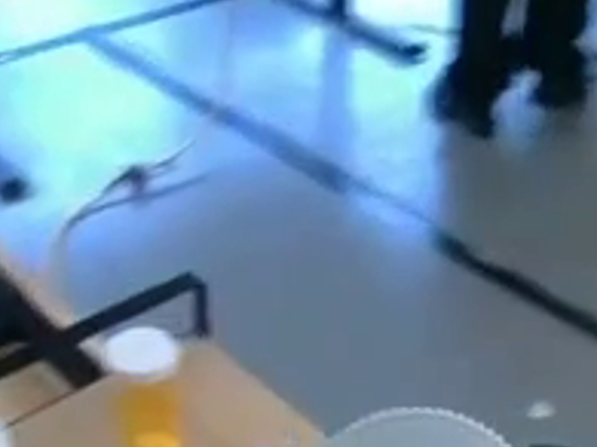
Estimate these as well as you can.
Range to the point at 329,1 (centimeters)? Roughly 356.5 cm from the viewpoint.
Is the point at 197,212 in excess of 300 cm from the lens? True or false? False.
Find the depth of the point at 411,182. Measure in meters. Approximately 2.580 m.
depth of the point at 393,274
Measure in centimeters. 223.8 cm or so.
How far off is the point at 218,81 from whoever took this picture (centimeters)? Depth: 305.2 cm.
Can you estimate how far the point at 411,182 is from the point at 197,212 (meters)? I'd say 0.560 m.
